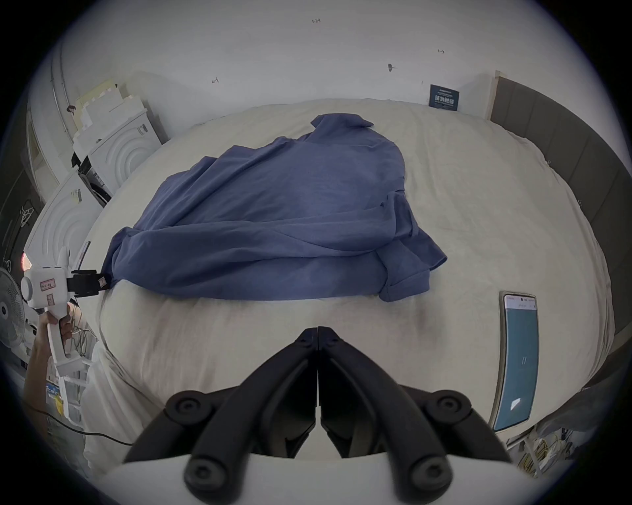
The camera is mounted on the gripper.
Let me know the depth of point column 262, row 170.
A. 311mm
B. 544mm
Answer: A
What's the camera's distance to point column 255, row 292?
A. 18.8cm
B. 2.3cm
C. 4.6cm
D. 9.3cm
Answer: A
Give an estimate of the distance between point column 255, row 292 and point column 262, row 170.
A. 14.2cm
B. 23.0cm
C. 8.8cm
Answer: B
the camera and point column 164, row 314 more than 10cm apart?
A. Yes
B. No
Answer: A
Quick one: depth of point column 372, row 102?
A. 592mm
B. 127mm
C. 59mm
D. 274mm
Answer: A
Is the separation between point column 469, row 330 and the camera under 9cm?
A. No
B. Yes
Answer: A
